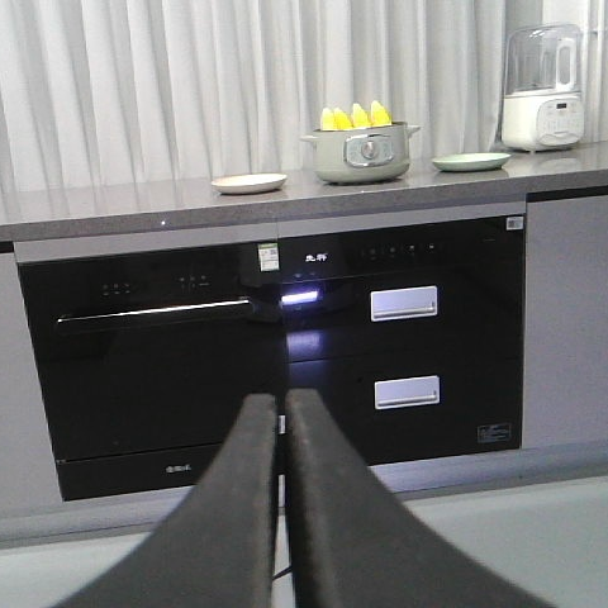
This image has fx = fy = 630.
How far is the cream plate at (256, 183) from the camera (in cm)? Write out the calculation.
Actual size ≈ 18.2 cm
Opposite edges: (212, 183), (283, 183)
Apparent size = 283 − 212 = 71 px
Distance = focal length × actual size / apparent size = 630 × 18.2 / 71 = 161.5 cm
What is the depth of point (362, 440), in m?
1.591
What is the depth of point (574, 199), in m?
1.461
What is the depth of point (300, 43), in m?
1.888
